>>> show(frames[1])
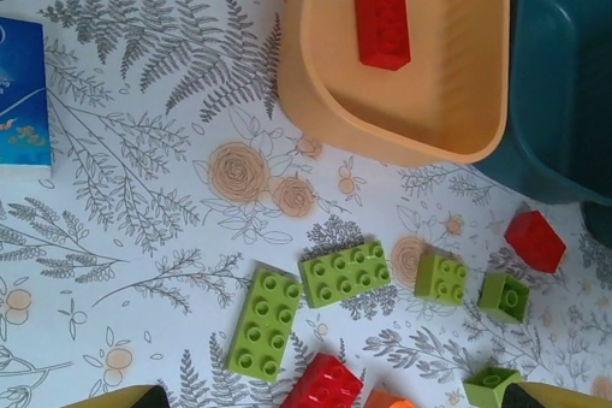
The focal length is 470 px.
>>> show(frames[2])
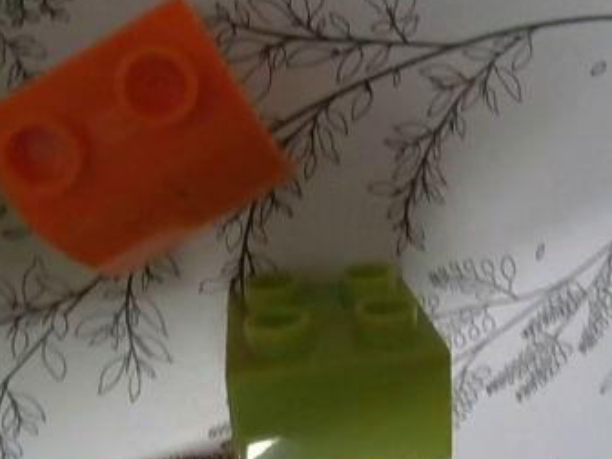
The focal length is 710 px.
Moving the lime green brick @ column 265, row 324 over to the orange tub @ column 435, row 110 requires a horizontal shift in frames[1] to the right.
